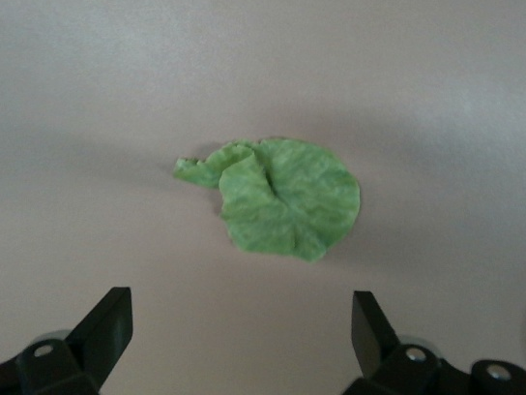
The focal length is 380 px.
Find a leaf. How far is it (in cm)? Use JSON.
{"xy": [289, 194], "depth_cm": 30.9}
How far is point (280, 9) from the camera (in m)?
0.279
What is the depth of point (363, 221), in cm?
31.7
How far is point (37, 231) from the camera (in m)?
0.322
